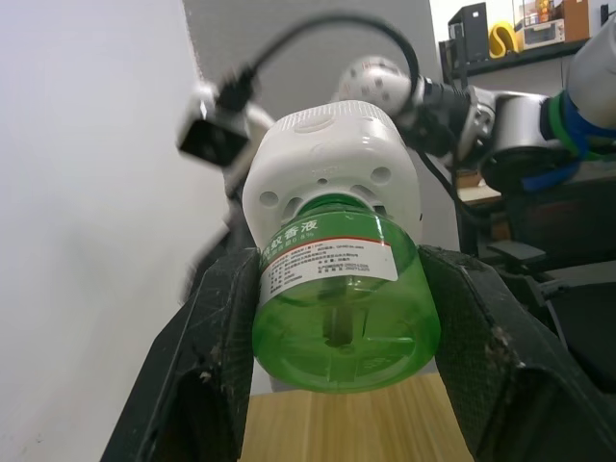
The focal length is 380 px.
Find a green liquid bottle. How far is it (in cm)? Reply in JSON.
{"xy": [362, 344], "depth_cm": 7.8}
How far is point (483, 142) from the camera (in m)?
0.30
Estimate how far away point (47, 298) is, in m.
0.24
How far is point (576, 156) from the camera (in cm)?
28.2
